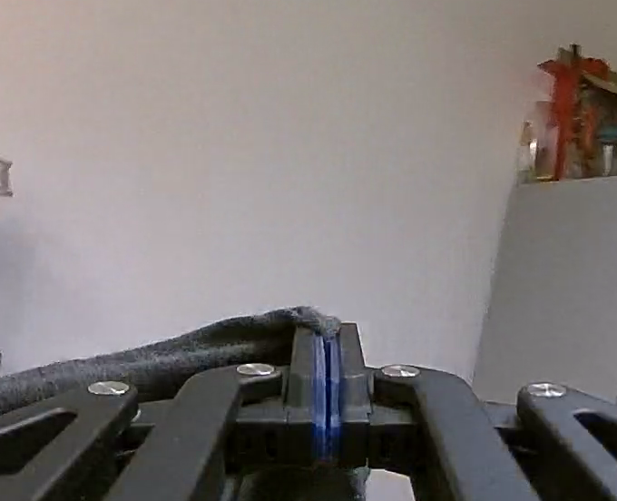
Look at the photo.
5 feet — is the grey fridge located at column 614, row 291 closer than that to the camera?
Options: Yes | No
Yes
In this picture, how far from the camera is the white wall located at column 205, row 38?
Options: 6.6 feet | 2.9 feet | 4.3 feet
4.3 feet
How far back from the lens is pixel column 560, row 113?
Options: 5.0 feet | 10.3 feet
5.0 feet
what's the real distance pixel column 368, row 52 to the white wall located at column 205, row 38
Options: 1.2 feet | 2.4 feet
1.2 feet
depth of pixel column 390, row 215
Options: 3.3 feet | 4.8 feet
4.8 feet
